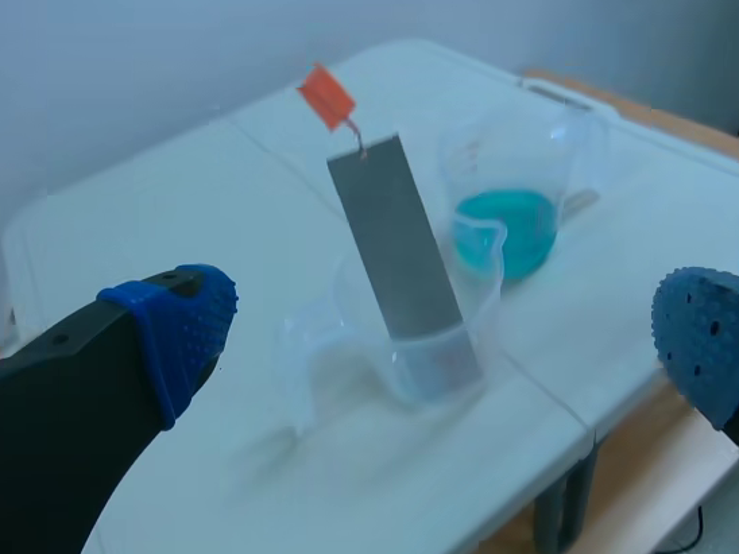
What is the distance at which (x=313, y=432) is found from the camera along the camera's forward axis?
325mm

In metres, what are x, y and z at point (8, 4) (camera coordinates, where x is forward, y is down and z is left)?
(0.590, -0.297, 0.393)

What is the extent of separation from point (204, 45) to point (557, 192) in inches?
22.00

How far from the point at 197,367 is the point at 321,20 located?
31.16 inches

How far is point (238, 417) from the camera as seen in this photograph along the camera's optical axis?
1.125 ft

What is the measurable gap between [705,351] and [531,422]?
0.730 ft

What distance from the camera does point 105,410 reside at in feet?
0.270

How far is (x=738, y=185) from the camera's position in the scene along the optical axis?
0.399 m

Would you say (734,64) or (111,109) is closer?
(111,109)

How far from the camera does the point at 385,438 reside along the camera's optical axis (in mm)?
311

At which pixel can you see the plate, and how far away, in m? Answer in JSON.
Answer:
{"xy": [401, 252], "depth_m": 0.314}

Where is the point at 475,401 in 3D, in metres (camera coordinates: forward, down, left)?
(0.317, 0.075, -0.064)

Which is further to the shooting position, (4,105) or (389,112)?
(4,105)

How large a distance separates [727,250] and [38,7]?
0.728m

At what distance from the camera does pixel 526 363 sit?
0.328 meters

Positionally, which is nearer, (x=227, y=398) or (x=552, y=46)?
(x=227, y=398)

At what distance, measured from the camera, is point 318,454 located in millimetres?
313

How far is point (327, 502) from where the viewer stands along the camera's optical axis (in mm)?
293
